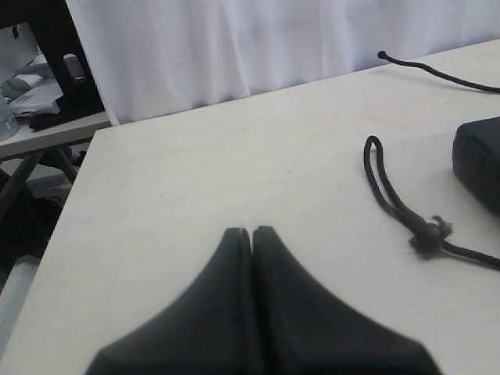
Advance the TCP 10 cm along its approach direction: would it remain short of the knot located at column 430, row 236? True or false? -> True
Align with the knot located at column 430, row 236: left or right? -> Right
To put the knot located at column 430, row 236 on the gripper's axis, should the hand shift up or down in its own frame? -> Down
